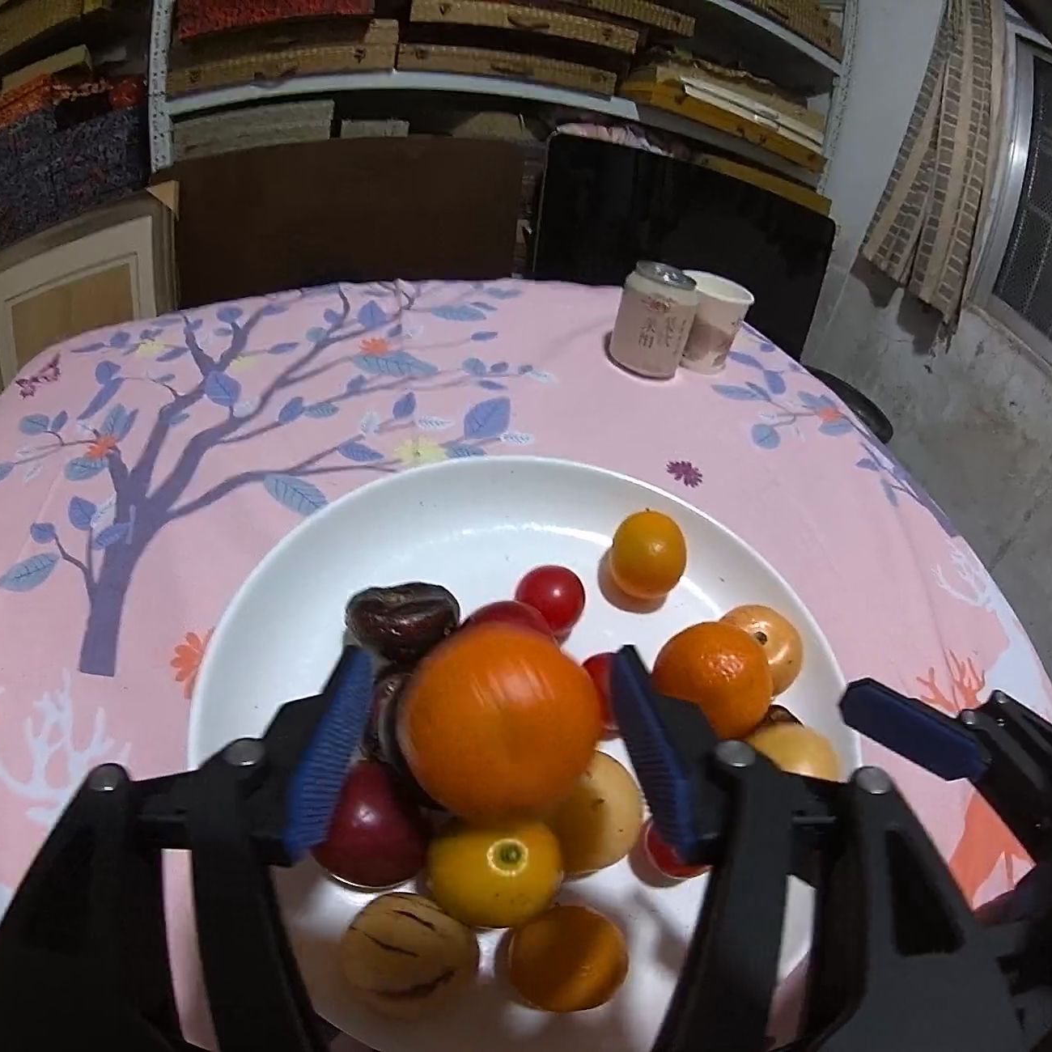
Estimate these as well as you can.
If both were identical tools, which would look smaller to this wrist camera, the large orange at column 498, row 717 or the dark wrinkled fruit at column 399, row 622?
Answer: the dark wrinkled fruit
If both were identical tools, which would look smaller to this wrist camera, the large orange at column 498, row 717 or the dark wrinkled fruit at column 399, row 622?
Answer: the dark wrinkled fruit
